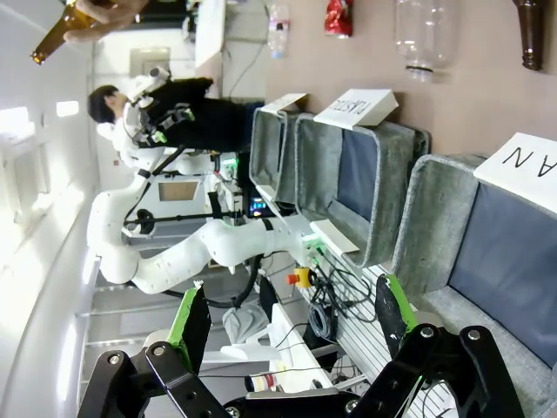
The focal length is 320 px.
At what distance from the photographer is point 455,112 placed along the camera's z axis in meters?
0.39

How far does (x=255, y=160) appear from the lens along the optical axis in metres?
1.00

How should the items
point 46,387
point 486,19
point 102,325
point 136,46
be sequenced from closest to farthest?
point 486,19 → point 46,387 → point 102,325 → point 136,46

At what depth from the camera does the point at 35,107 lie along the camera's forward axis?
2.38m

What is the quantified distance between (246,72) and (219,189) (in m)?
0.87

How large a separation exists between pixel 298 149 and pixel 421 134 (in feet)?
0.94

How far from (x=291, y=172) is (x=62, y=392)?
312.1cm

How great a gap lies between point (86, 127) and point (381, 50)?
5.03 meters

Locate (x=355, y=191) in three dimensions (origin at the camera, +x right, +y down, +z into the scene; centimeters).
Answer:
(15.9, -5.0, 64.1)

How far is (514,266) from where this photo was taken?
31.4 centimetres

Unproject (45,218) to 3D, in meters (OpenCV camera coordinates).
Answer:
(-2.395, 0.029, 2.656)

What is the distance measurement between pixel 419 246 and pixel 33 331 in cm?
296.4

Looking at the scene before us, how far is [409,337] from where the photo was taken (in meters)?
0.10

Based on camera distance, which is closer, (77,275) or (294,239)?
(294,239)

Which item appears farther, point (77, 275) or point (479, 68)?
point (77, 275)

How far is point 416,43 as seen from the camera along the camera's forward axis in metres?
0.42

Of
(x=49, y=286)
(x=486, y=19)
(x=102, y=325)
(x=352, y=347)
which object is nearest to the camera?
(x=486, y=19)

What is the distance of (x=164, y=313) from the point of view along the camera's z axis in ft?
12.50

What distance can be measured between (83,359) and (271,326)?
2.83 metres

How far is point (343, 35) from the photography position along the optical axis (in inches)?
23.36

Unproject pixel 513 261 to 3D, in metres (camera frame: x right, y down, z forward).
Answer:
(0.292, 0.058, 0.317)

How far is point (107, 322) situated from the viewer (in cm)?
342.4

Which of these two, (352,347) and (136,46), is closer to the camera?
(352,347)
